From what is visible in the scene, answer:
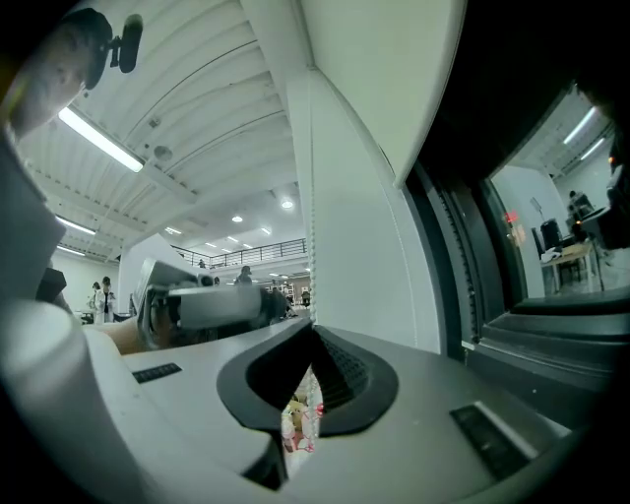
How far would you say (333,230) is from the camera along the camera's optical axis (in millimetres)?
310

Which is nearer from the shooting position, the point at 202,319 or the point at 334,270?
the point at 202,319

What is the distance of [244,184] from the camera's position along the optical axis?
68.91 inches

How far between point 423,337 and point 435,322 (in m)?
0.037

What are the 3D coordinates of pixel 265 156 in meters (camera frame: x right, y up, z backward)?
(-0.549, 1.127, -1.545)

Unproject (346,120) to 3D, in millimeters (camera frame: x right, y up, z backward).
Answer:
(114, 422, -383)

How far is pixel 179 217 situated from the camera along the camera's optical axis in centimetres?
198.7

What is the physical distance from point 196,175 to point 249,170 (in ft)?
2.424

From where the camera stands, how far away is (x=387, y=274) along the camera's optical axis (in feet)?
0.892

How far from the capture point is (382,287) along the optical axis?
0.880 ft

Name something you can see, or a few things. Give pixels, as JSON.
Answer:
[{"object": "cord", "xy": [312, 247]}]

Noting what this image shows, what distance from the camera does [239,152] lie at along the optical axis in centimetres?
141.4

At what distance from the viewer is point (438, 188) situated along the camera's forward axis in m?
0.222

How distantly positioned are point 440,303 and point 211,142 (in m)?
2.053

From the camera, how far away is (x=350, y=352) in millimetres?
67

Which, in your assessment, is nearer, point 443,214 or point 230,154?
point 443,214

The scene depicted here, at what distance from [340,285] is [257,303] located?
8.09 inches

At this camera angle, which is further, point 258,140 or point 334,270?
point 258,140
